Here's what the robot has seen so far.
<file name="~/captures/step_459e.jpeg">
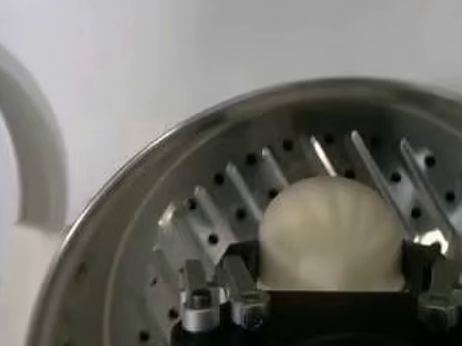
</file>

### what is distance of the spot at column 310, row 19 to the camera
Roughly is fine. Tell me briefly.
About 39 cm.

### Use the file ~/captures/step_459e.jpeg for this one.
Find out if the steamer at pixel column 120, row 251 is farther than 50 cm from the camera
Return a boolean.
false

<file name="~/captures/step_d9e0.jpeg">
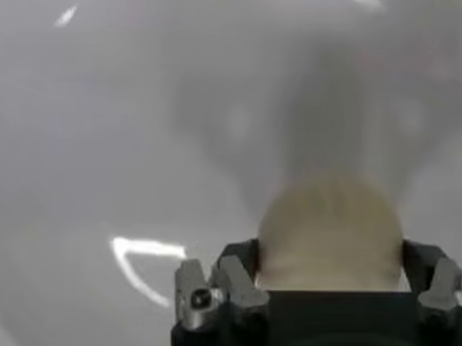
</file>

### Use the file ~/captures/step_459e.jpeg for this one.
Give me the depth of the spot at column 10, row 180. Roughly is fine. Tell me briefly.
43 cm.

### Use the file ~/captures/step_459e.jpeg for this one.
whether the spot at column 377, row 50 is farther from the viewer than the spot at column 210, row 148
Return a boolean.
true

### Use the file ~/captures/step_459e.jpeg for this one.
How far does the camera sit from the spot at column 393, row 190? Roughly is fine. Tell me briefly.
Around 26 cm.

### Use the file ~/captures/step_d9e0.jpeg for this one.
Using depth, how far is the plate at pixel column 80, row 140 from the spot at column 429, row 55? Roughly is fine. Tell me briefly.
Around 23 cm.

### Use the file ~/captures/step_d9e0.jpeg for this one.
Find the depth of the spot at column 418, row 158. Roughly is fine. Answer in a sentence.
It's about 28 cm away.

